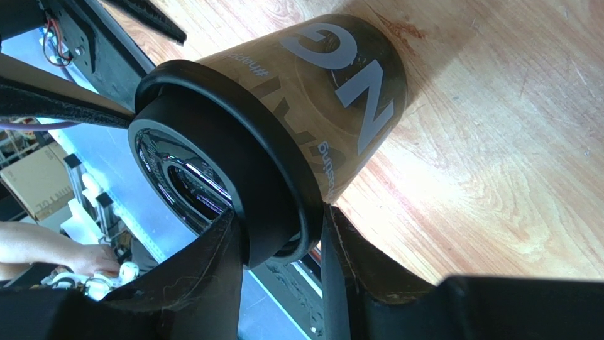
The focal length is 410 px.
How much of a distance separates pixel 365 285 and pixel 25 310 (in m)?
0.057

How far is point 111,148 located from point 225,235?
22.34 inches

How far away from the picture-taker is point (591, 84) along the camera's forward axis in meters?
0.144

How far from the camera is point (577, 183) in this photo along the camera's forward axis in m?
0.167

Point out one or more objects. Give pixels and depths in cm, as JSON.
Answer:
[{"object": "black lid", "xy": [256, 178], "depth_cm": 12.5}]

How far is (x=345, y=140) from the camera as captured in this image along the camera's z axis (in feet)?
0.485

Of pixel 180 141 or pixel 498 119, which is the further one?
pixel 498 119

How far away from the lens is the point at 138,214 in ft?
2.386

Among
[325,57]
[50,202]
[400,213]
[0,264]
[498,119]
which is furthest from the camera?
[50,202]

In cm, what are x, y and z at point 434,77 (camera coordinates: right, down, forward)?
(5.8, -4.1, 18.2)

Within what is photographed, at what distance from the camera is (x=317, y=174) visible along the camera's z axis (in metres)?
0.135

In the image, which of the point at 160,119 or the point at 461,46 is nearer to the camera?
the point at 160,119

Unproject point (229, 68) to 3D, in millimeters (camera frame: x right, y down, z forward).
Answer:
(-24, -34, 133)

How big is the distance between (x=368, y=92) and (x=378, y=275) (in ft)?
0.305

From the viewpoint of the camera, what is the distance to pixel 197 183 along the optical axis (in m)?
0.147

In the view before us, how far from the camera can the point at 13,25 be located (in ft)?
1.363

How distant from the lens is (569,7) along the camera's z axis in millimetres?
135

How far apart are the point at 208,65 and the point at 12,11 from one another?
41.0 cm
